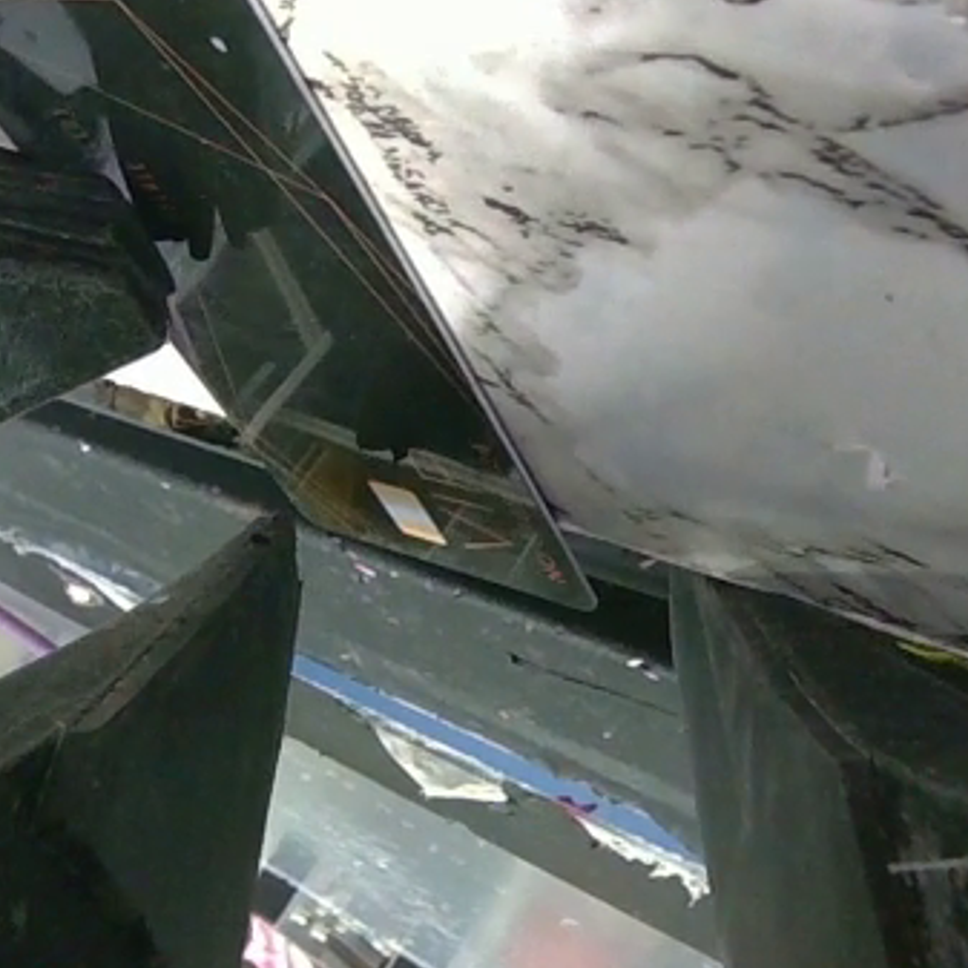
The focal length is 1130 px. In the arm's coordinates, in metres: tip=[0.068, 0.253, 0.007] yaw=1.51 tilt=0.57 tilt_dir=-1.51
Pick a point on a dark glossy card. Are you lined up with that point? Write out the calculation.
Dark glossy card: at (162, 78)
Going straight down, the gripper lands at: (481, 543)
Offset right in the image ≈ -0.027 m
Offset up in the image ≈ 0.067 m
Image right, in the arm's axes = (cos(yaw), sin(yaw)) = (cos(1.51), sin(1.51)) = (0.061, 0.998)
Image up, in the arm's axes = (-sin(yaw), cos(yaw)) = (-0.998, 0.061)
Move = offset right * image right + offset up * image up = -0.027 * (0.061, 0.998) + 0.067 * (-0.998, 0.061) = (-0.069, -0.023) m
Target = tip + move = (0.068, 0.253) + (-0.069, -0.023) = (-0.001, 0.230) m
Length of the move = sqrt((-0.069)^2 + (-0.023)^2) = 0.073 m
Lined up (within 0.02 m)? 0.073 >= 0.02, so no
